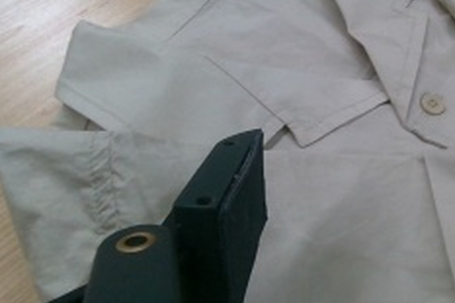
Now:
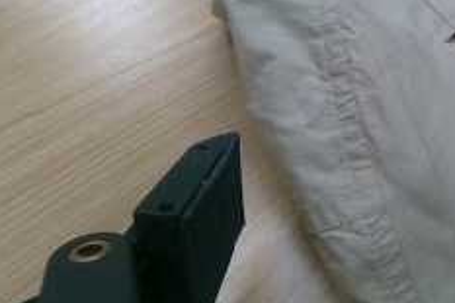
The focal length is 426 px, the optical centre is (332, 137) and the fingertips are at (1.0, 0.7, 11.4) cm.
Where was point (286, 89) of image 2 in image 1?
[53, 251]
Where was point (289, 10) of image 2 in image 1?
[56, 160]
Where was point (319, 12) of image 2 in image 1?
[87, 160]
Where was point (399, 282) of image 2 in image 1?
out of view
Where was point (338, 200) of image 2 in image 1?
out of view
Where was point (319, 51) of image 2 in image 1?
[90, 203]
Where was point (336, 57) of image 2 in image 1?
[106, 209]
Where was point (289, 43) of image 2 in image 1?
[59, 197]
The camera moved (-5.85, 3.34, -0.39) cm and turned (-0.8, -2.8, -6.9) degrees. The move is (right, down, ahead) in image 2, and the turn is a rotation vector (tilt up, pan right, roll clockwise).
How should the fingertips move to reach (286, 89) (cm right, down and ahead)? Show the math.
Match in image 1: (53, 251)
Lens distortion: small
With the camera's turn undone = (53, 251) rotated by (0.8, 2.8, 6.9) degrees = (72, 209)
Parallax in x = 72 − 286 = -214 px
Pixels from centre = 72 − 332 = -260 px
Depth = (focal length × move right − pixels from centre × move ahead) ÷ parallax = (426 × (-5.85) − (-260) × (-0.39)) ÷ (-214) = (-2492.1 − 101.4) ÷ (-214) = -2593.5 ÷ (-214) = 12.1 cm
Right of the camera = (x − centre x) × depth ÷ focal length = (286 − 332) × 12.1 ÷ 426 = -1.3 cm
Down from the camera = (y − centre y) × depth ÷ focal length = (89 − 137) × 12.1 ÷ 426 = -1.4 cm
Offset = (right, down, depth) − fingertips = (-1.3, -1.4, 12.1) − (1.0, 0.7, 11.4) = (-2.3, -2.1, 0.7) cm
Would the fingertips close on that exact spot? maybe
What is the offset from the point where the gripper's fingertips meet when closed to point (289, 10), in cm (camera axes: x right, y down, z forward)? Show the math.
Match in image 1: (56, 160)
Lens distortion: small
With the camera's turn undone = (56, 160) rotated by (0.8, 2.8, 6.9) degrees = (84, 122)
Parallax in x = 84 − 289 = -205 px
Pixels from centre = 84 − 332 = -248 px
Depth = (focal length × move right − pixels from centre × move ahead) ÷ parallax = (426 × (-5.85) − (-248) × (-0.39)) ÷ (-205) = (-2492.1 − 96.72) ÷ (-205) = -2588.82 ÷ (-205) = 12.6 cm
Right of the camera = (x − centre x) × depth ÷ focal length = (289 − 332) × 12.6 ÷ 426 = -1.3 cm
Down from the camera = (y − centre y) × depth ÷ focal length = (10 − 137) × 12.6 ÷ 426 = -3.8 cm
Offset = (right, down, depth) − fingertips = (-1.3, -3.8, 12.6) − (1.0, 0.7, 11.4) = (-2.3, -4.5, 1.2) cm
Would the fingertips close on that exact spot? no
